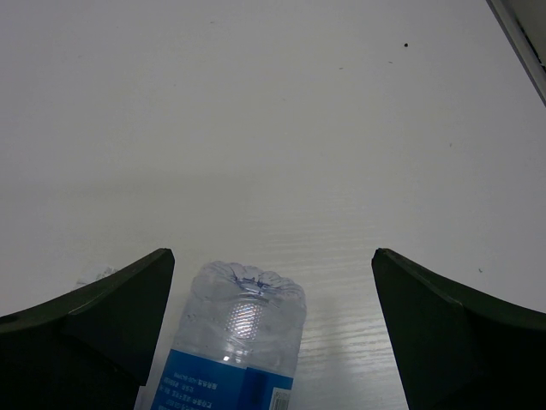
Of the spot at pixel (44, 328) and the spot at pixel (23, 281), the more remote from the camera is the spot at pixel (23, 281).
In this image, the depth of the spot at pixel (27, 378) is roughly 6.3 cm.
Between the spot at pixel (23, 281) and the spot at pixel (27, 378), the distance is 18.9 cm.
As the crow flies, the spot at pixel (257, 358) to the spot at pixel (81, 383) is 8.1 cm.
